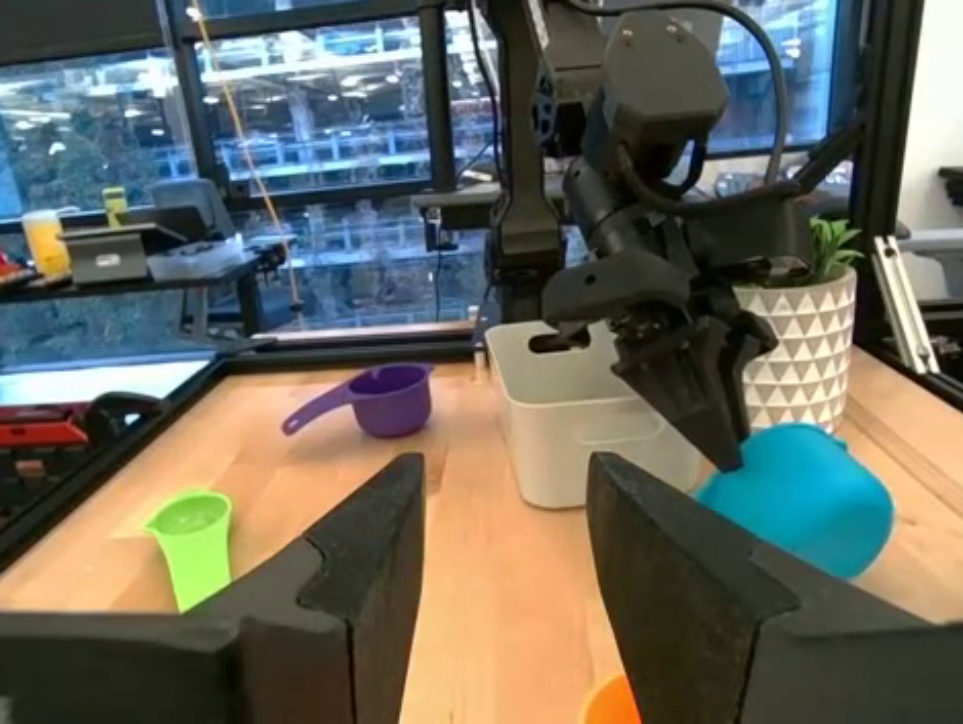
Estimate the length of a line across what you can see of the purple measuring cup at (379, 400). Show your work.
Actual size ≈ 10.3 cm
Endpoints: (312, 400), (429, 400)
Size in pixels = 429 - 312 = 117 px
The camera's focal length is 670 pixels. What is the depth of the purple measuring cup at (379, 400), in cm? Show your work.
Distance = focal length × actual size / size in pixels = 670 × 10.3 / 117 = 59.0 cm
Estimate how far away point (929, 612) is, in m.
0.334
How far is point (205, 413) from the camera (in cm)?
69.7
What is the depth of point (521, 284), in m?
0.736
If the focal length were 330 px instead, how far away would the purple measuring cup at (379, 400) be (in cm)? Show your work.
Distance = focal length × actual size / size in pixels = 330 × 10.3 / 117 = 29.1 cm
